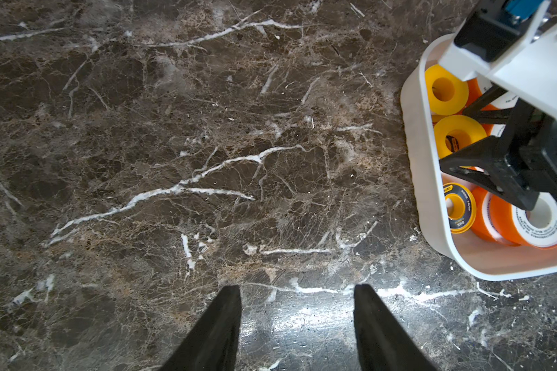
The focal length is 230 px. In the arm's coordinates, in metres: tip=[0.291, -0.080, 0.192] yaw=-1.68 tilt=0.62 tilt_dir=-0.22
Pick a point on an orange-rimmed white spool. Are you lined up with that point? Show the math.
Orange-rimmed white spool: at (484, 229)
Spot straight below the gripper: (283, 234)
Offset right in the picture ≈ 0.236 m
Offset up in the picture ≈ 0.006 m
Picture right, in the arm's axes = (cos(yaw), sin(yaw)) = (cos(-1.68), sin(-1.68)) = (-0.109, -0.994)
Picture up, in the arm's axes = (-sin(yaw), cos(yaw)) = (0.994, -0.109)
Move = offset right · picture right + offset up · picture up = 0.236 · (-0.109, -0.994) + 0.006 · (0.994, -0.109) = (-0.020, -0.235) m
Goal = tip + move = (0.291, -0.080) + (-0.020, -0.235) = (0.271, -0.315) m
Distance to move = √((-0.020)² + (-0.235)²) = 0.236 m
Lined up (within 0.02 m)? 0.236 ≥ 0.02, so no
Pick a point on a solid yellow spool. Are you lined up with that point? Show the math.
Solid yellow spool: at (447, 89)
Spot straight below the gripper: (283, 234)
Offset right in the picture ≈ 0.196 m
Offset up in the picture ≈ 0.161 m
Picture right, in the arm's axes = (cos(yaw), sin(yaw)) = (cos(-1.68), sin(-1.68)) = (-0.109, -0.994)
Picture up, in the arm's axes = (-sin(yaw), cos(yaw)) = (0.994, -0.109)
Move = offset right · picture right + offset up · picture up = 0.196 · (-0.109, -0.994) + 0.161 · (0.994, -0.109) = (0.139, -0.212) m
Goal = tip + move = (0.291, -0.080) + (0.139, -0.212) = (0.430, -0.292) m
Distance to move = √(0.139² + (-0.212)²) = 0.254 m
Lined up (within 0.02 m)? 0.254 ≥ 0.02, so no
